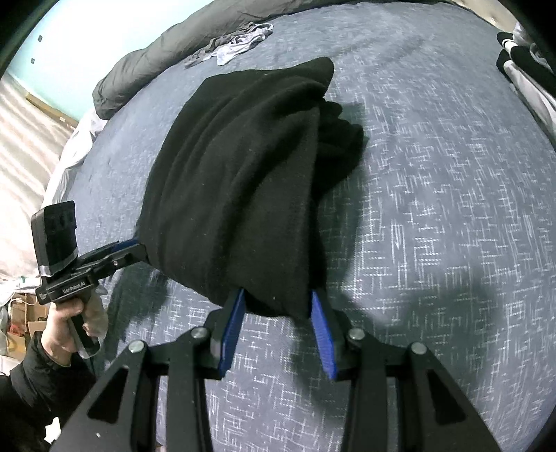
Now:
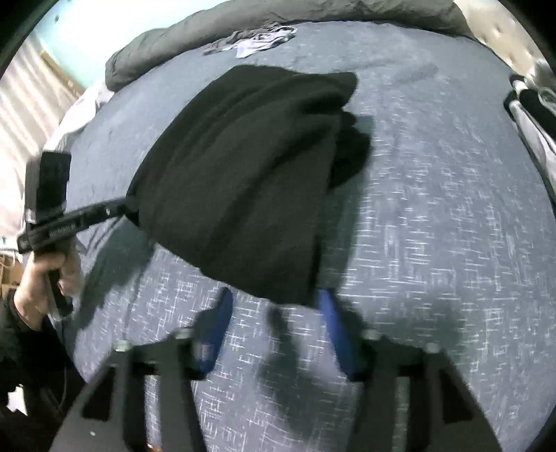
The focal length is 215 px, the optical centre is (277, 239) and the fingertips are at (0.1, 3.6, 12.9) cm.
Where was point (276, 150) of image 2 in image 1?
[259, 158]
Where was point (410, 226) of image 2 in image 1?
[417, 223]
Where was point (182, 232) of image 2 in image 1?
[186, 258]
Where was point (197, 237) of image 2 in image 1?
[200, 262]
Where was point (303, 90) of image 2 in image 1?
[277, 89]
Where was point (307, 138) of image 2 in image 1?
[287, 140]
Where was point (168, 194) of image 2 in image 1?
[168, 221]
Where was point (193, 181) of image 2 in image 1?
[188, 203]
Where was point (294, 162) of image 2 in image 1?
[278, 169]
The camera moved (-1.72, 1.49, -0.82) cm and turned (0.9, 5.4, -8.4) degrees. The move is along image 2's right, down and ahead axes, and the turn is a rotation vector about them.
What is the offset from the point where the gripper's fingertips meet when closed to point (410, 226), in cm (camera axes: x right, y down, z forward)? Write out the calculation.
Same point in image 1: (417, 223)
Lens distortion: large, but it has little effect on this depth
Without the rotation = (417, 223) rotated by (-0.9, -5.4, 8.4) degrees = (390, 245)
Parallax in x = 390 - 410 = -20 px
Pixels from centre = 390 - 277 = 113 px
Depth = (focal length * move right - pixels from centre * move ahead) / parallax = (215 * (-1.72) - 113 * (-0.82)) / (-20) = (-369.8 - (-92.66)) / (-20) = -277.14 / (-20) = 13.9 cm
Right of the camera ≈ 10.1 cm
Down from the camera ≈ -1.0 cm
Offset = (right, down, depth) - fingertips = (10.1, -1.0, 13.9) - (0.1, 3.6, 12.9) = (10.0, -4.6, 1.0) cm
If I closed now, would that point be between the fingertips? no
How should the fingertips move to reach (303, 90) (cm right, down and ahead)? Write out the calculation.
Same point in image 1: (277, 89)
Lens distortion: large, but it has little effect on this depth
Without the rotation = (277, 89) rotated by (-0.9, -5.4, 8.4) degrees = (278, 94)
Parallax in x = 278 - 303 = -25 px
Pixels from centre = 278 - 277 = 1 px
Depth = (focal length * move right - pixels from centre * move ahead) / parallax = (215 * (-1.72) - 1 * (-0.82)) / (-25) = (-369.8 - (-0.82)) / (-25) = -368.98 / (-25) = 14.8 cm
Right of the camera ≈ 2.2 cm
Down from the camera ≈ -12.5 cm
Offset = (right, down, depth) - fingertips = (2.2, -12.5, 14.8) - (0.1, 3.6, 12.9) = (2.1, -16.1, 1.9) cm
If I closed now, would that point be between the fingertips? no
